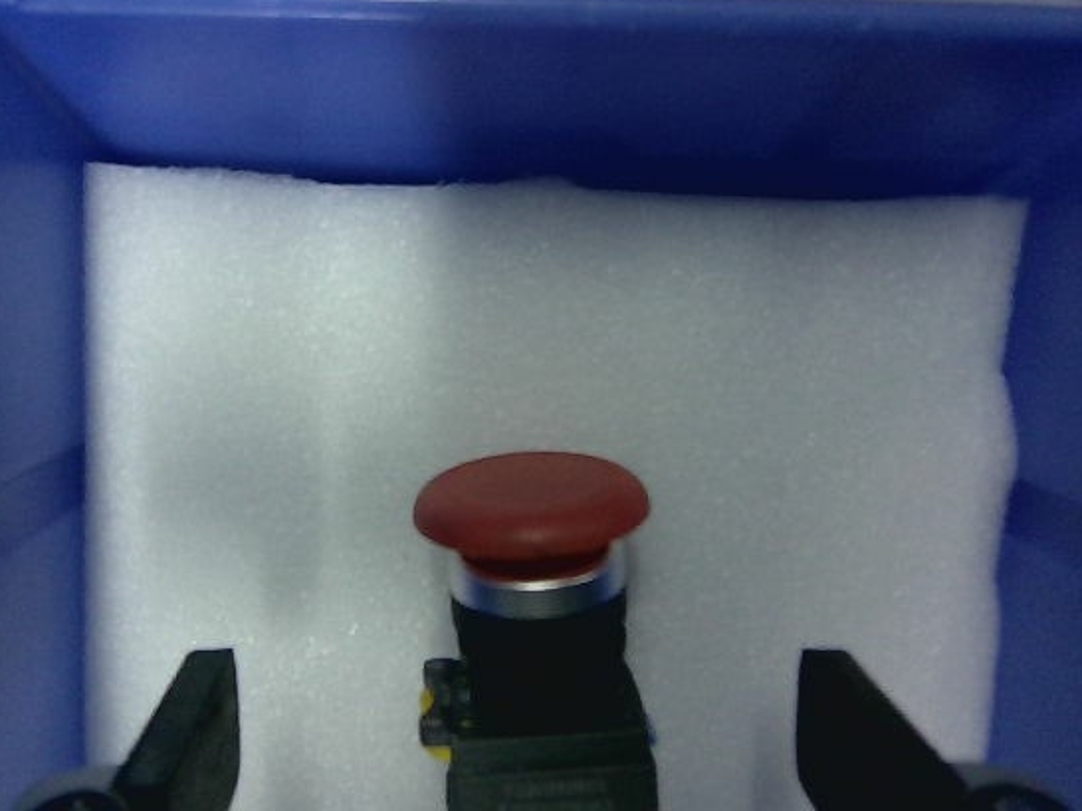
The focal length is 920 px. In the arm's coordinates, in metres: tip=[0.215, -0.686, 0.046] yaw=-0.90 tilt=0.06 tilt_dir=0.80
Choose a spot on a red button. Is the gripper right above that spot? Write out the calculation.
Red button: pixel (536, 514)
Going straight down, the gripper lands at: (526, 668)
Error right in the picture ≈ 0.001 m
Error up in the picture ≈ 0.031 m
Picture right, in the arm's axes = (cos(yaw), sin(yaw)) = (cos(-0.90), sin(-0.90)) = (0.622, -0.783)
Picture up, in the arm's axes = (-sin(yaw), cos(yaw)) = (0.783, 0.622)
Move = error right × picture right + error up × picture up = 0.001 × (0.622, -0.783) + 0.031 × (0.783, 0.622) = (0.025, 0.018) m
Goal = tip + move = (0.215, -0.686) + (0.025, 0.018) = (0.240, -0.668) m
Distance to move = √(0.025² + 0.018²) = 0.031 m
Lined up (within 0.02 m)? 0.031 ≥ 0.02, so no
